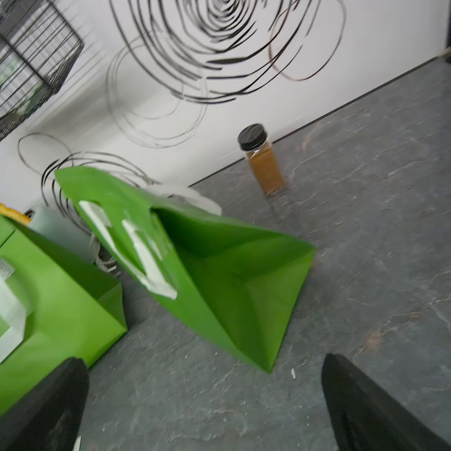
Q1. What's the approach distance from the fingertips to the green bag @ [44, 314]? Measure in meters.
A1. 0.206 m

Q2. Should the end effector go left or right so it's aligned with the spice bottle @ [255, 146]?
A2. right

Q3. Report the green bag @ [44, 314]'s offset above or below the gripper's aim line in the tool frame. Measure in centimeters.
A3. down 18.2 cm

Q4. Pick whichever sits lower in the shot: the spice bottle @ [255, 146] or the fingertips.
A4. the fingertips

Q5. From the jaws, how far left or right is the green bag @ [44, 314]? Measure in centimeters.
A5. left 23.1 cm

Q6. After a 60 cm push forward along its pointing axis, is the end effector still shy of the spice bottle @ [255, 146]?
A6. nope

